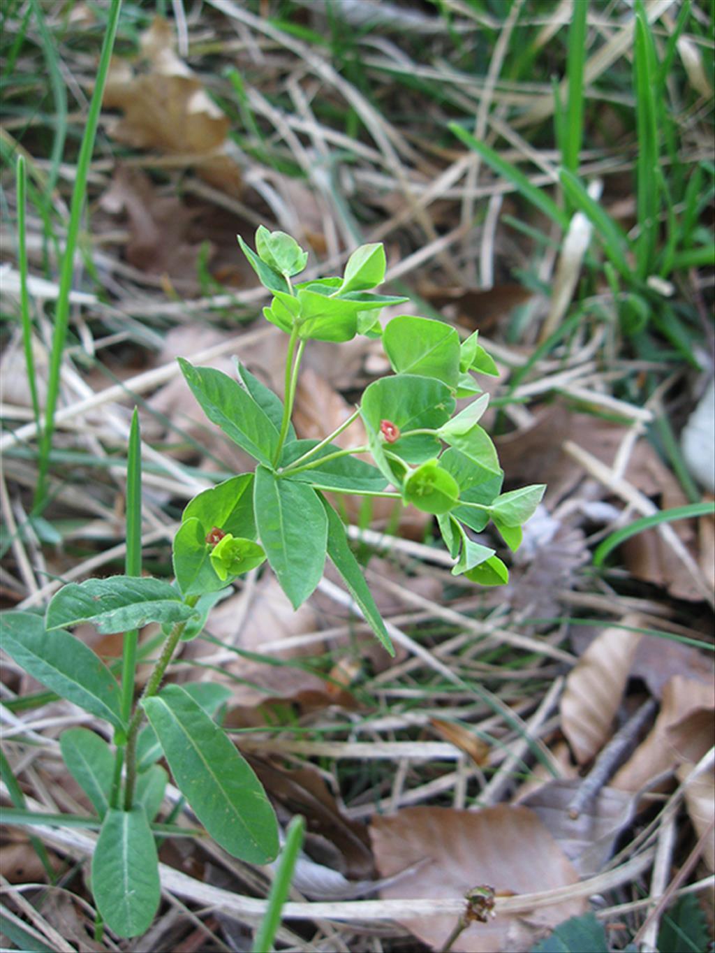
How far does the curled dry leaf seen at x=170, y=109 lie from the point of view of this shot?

53.3 cm

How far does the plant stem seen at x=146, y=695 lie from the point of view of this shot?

31.3 cm

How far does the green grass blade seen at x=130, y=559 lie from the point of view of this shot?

33.1 cm

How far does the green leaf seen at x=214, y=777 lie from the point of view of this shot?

30.3 cm

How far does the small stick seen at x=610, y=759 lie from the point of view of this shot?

40.0 cm

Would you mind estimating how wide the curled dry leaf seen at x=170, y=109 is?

4.2 cm

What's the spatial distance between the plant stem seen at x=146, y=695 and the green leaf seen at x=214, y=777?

2.8 cm

